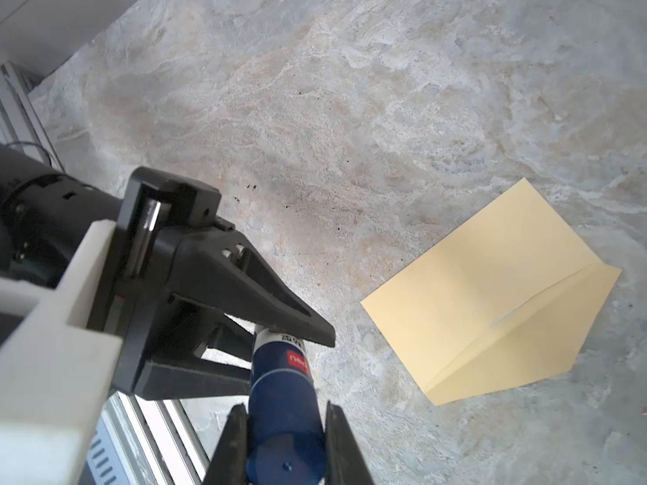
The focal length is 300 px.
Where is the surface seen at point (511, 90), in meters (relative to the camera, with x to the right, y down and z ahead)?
(0.215, -0.164, 0.381)

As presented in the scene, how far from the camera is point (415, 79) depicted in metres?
0.391

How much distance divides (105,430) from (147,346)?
334 mm

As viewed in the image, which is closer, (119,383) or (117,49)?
(119,383)

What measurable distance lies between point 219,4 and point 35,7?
0.284m

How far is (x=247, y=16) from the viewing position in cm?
42.6

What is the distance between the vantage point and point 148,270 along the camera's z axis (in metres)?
0.111

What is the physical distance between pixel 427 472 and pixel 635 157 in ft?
1.243

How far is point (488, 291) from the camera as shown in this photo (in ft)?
1.114

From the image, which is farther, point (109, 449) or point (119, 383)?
point (109, 449)

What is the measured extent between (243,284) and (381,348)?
0.831 ft

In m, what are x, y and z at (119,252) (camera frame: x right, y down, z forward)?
(-0.082, 0.004, 0.110)

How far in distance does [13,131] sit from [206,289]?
21.95 inches

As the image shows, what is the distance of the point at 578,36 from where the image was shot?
1.272 ft

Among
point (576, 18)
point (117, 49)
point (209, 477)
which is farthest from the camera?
point (117, 49)

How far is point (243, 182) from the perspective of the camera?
381 millimetres

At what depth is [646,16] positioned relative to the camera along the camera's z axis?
38.6 centimetres

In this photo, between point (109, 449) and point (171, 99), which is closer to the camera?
point (109, 449)

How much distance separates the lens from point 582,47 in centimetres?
38.5

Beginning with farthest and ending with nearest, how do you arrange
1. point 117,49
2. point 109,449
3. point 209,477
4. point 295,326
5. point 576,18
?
point 117,49
point 576,18
point 109,449
point 295,326
point 209,477

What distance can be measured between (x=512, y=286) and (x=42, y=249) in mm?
393

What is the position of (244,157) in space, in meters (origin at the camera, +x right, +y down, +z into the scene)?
(-0.108, -0.104, 0.387)

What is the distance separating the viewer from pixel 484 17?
40.0 cm
